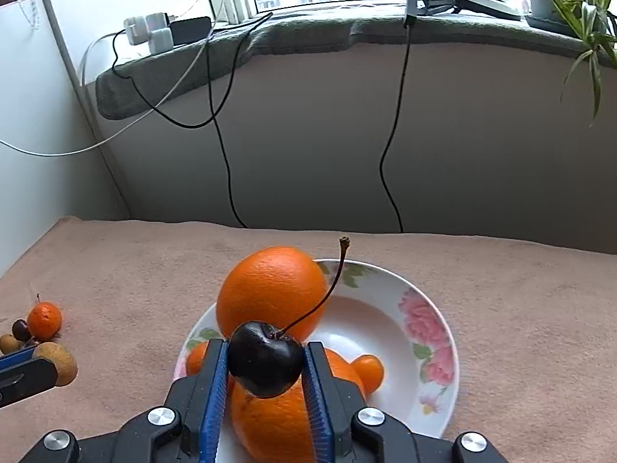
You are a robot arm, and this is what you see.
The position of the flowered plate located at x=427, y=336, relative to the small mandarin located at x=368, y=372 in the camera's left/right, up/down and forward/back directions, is 4 cm to the right, 2 cm up and 1 cm forward.
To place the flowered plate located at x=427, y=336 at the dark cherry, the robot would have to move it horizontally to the left in the image.
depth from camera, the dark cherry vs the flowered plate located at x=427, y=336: closer
